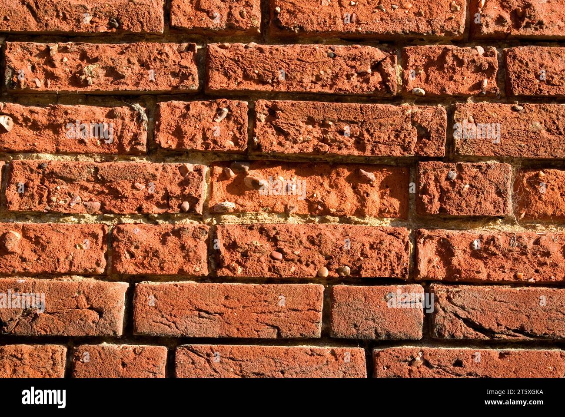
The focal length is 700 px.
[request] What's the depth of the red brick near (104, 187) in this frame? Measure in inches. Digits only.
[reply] 31.2
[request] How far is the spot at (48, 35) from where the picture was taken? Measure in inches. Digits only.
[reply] 32.2
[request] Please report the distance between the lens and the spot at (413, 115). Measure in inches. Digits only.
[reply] 31.3
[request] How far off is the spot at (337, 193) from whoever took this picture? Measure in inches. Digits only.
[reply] 31.5
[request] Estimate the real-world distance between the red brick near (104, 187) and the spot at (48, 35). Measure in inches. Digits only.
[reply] 7.6
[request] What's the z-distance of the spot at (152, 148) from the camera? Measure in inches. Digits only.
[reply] 31.5
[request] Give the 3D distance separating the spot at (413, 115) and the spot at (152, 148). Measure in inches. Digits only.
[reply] 11.8
